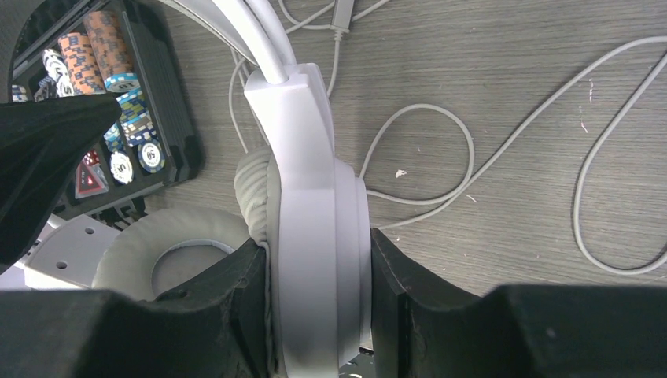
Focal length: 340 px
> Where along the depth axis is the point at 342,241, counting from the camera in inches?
4.3 inches.
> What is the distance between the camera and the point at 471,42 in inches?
10.7 inches.
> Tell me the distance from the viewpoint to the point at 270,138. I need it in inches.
4.1 inches.
